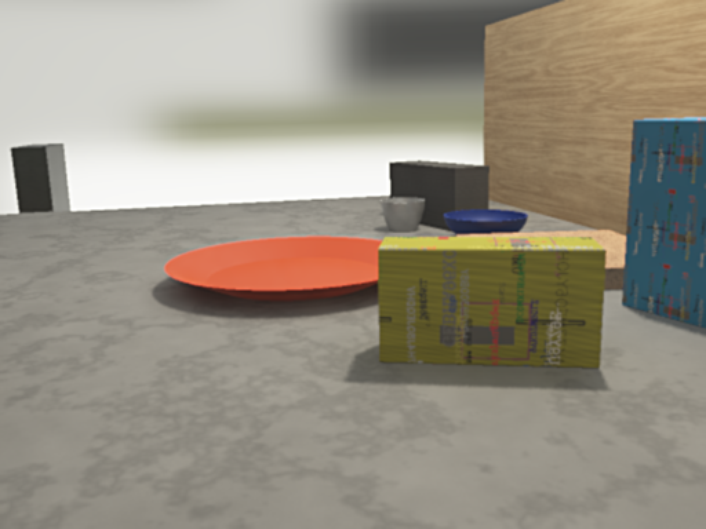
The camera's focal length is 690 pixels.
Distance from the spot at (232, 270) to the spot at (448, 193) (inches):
14.4
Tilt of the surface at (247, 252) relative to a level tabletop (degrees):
25
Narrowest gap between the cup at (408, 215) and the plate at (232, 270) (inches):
6.4
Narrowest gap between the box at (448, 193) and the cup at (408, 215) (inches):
0.7
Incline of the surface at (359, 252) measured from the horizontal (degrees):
24
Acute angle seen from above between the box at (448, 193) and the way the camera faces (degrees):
28
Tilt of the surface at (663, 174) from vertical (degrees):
0
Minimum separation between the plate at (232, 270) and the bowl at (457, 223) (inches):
4.5
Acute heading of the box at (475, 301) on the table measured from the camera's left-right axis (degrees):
8
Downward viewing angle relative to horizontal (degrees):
12
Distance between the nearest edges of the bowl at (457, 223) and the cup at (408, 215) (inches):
2.4
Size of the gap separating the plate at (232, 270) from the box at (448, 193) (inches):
8.1
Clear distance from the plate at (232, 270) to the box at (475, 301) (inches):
3.4
